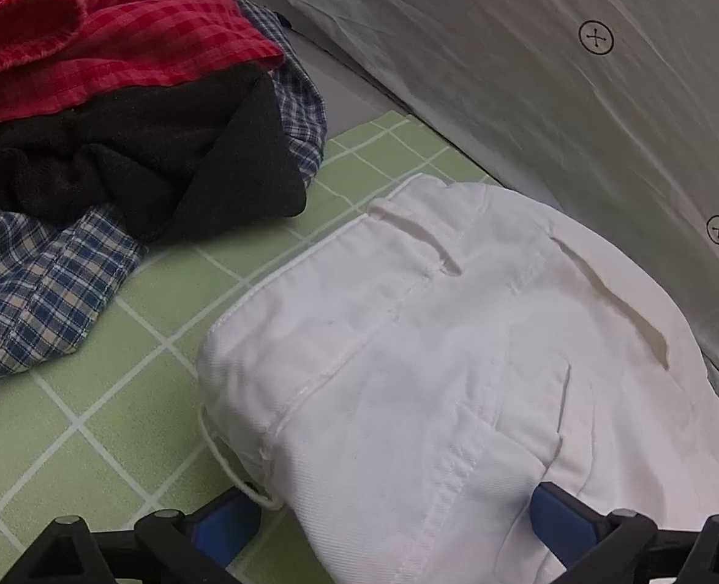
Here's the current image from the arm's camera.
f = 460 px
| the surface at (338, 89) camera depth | 36.6 centimeters. |
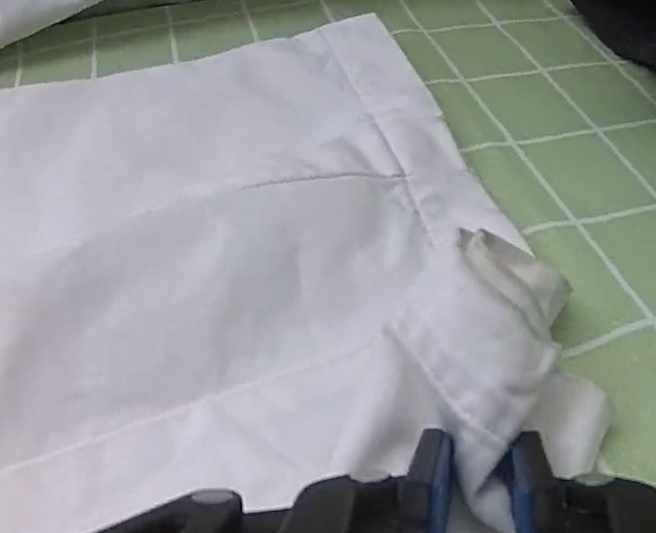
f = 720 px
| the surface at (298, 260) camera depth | 20.8 centimeters. |
